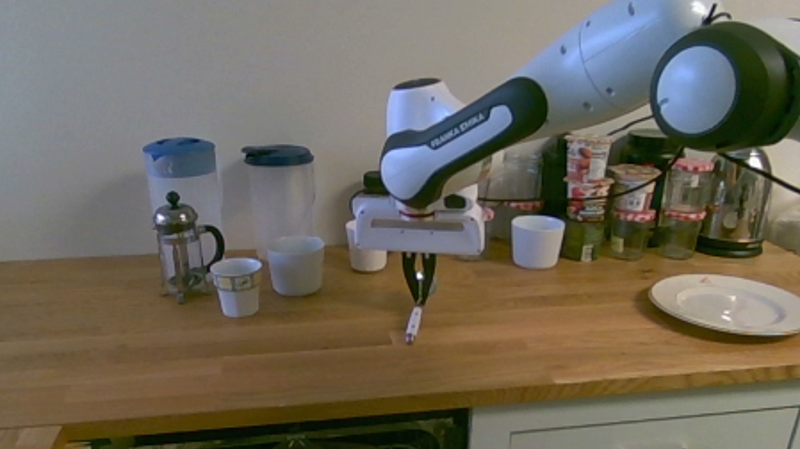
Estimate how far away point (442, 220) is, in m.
1.053
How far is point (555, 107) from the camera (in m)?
0.747
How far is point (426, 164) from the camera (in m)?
0.853
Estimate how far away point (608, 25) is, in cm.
68.9
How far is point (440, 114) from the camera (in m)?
0.941
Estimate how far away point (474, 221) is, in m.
1.038
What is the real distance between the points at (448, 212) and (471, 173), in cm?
12.7
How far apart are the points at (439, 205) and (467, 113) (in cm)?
23.9
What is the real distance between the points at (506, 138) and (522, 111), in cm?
3.5
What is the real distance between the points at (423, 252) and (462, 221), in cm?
8.1
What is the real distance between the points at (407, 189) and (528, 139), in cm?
16.7
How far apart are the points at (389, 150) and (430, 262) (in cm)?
26.1
